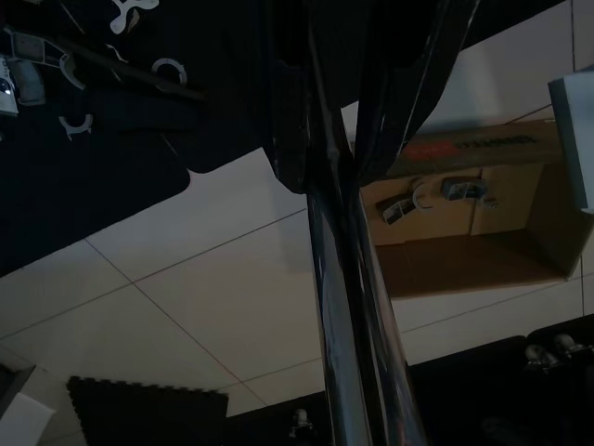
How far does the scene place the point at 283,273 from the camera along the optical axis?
87.9cm

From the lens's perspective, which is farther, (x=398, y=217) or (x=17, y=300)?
(x=17, y=300)

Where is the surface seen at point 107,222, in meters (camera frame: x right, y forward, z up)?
(-0.406, 0.778, 0.012)

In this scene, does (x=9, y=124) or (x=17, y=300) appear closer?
(x=9, y=124)

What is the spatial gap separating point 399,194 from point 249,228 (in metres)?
0.322

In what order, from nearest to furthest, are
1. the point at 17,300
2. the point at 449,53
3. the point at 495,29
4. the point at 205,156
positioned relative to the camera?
the point at 449,53 < the point at 495,29 < the point at 205,156 < the point at 17,300

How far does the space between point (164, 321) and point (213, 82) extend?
638 mm

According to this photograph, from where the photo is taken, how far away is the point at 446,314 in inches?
38.86

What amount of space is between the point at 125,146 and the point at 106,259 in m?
0.304

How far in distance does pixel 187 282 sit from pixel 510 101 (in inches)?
30.39

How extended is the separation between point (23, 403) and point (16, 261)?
1.519ft

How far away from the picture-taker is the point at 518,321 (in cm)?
101.9

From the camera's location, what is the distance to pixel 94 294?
0.902 m

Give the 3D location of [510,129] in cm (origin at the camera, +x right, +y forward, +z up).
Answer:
(37.0, 63.3, 17.1)

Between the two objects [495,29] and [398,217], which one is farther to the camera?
[398,217]

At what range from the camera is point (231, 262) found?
2.802ft

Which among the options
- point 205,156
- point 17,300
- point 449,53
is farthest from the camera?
point 17,300

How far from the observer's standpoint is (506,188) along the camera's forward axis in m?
0.729

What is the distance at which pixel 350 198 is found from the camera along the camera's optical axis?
93 millimetres

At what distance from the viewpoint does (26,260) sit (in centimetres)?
83.4

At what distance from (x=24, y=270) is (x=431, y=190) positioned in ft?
3.049

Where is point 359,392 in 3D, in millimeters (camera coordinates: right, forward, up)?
(13, 74, -33)

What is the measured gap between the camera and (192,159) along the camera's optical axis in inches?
27.40
